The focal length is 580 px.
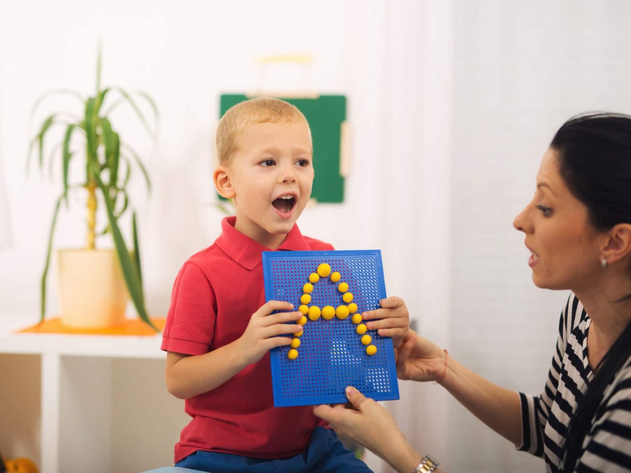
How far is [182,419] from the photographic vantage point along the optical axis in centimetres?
213

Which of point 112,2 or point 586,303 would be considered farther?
point 112,2

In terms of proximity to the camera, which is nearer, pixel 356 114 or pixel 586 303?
pixel 586 303

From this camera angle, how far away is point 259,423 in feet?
3.40

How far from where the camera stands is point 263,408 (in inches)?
41.5

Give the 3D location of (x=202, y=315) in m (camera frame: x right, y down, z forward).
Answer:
(-0.20, 0.14, 1.01)

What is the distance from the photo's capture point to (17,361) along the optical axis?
7.12 feet

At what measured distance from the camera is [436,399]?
71.9 inches

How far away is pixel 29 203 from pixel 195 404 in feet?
4.67

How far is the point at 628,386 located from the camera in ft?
2.71

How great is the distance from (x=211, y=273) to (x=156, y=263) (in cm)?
112

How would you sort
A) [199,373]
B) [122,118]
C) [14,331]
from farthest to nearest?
[122,118] > [14,331] > [199,373]

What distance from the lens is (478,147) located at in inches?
73.1

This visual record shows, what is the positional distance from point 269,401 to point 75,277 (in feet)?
3.26

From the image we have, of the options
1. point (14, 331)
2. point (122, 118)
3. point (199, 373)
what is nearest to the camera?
point (199, 373)

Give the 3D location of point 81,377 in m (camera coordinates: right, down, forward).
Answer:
(-0.74, 0.45, 1.86)

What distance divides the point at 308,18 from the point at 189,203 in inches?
30.3

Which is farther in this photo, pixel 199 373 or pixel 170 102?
pixel 170 102

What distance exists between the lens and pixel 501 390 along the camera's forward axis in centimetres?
126

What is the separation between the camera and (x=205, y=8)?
6.76 ft

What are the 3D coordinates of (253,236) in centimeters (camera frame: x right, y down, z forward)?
(-12, 0, 114)

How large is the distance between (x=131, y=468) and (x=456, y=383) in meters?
1.43

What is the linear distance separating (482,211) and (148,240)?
3.80ft
